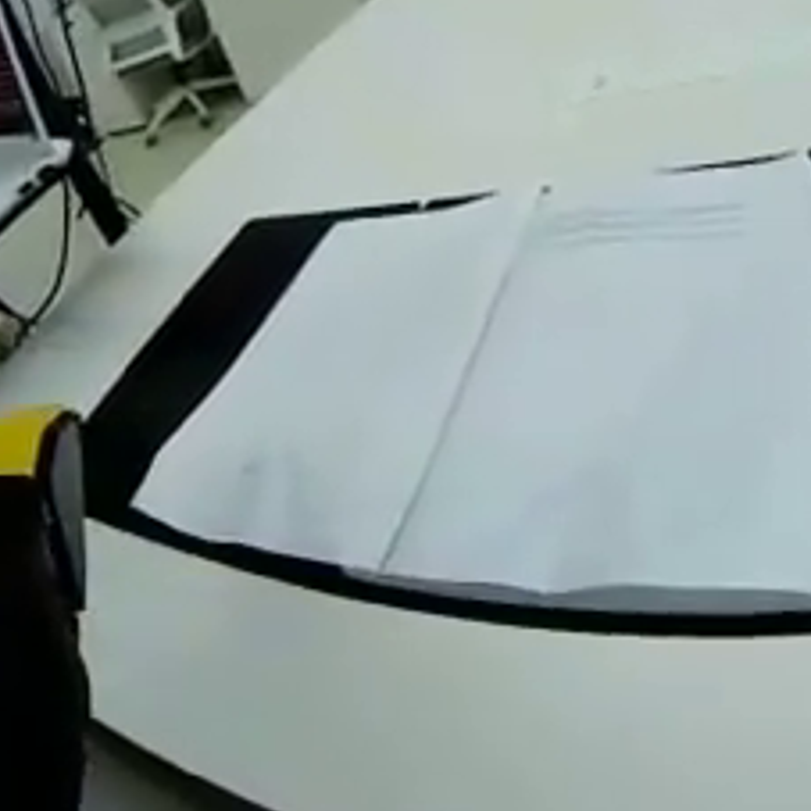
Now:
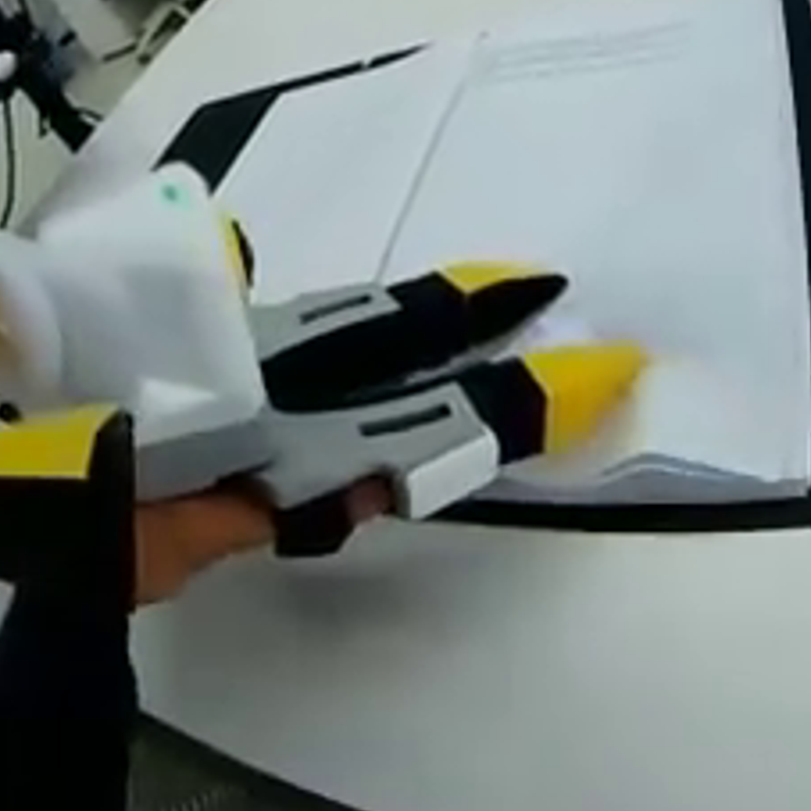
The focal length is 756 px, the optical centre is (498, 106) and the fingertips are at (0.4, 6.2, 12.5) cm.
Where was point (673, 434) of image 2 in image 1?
[715, 560]
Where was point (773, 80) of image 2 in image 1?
[809, 264]
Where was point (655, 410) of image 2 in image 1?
[700, 542]
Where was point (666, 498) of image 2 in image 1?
[705, 610]
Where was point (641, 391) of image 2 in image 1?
[688, 527]
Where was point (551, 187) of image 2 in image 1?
[611, 354]
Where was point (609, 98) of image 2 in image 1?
[662, 270]
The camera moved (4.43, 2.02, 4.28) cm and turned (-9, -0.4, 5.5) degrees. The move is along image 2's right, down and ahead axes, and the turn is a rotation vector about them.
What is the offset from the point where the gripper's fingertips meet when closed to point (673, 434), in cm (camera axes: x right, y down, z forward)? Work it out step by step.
Match in image 1: (715, 560)
Lens distortion: too large to triangulate
Depth by eye ≈ 21.3 cm
Right of the camera ≈ 5.4 cm
Down from the camera ≈ 10.1 cm
From the fingertips = (right, down, depth) - fingertips = (5.4, 10.1, 21.3) - (0.4, 6.2, 12.5) = (5.0, 3.9, 8.8) cm
If I closed now, would that point be between the fingertips? no
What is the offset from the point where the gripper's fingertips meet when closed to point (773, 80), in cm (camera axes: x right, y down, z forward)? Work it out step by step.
Match in image 1: (809, 264)
Lens distortion: too large to triangulate
Depth by eye ≈ 33.0 cm
Right of the camera ≈ 12.6 cm
Down from the camera ≈ -1.2 cm
From the fingertips = (right, down, depth) - fingertips = (12.6, -1.2, 33.0) - (0.4, 6.2, 12.5) = (12.2, -7.4, 20.5) cm
If I closed now, would that point be between the fingertips? no
